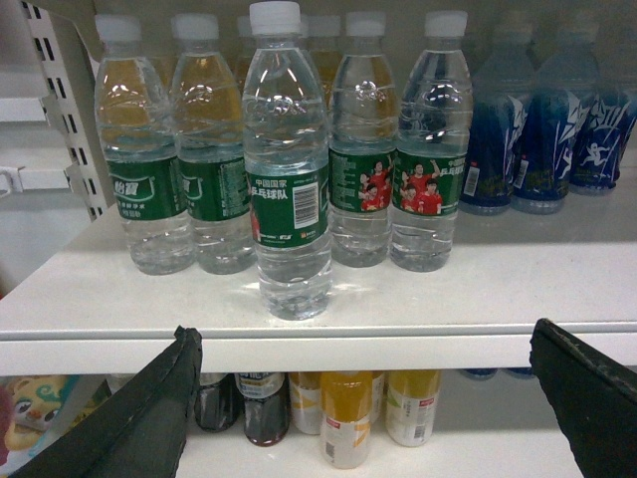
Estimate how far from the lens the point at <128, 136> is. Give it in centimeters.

Roughly 32.7 centimeters

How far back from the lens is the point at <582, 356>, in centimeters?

Roughly 8.5 centimeters

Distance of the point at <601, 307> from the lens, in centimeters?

Roughly 34.6 centimeters

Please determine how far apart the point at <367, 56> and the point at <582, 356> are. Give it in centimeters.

Roughly 30.2 centimeters

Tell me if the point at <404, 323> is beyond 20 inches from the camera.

No

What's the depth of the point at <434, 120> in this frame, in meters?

Roughly 0.330 meters

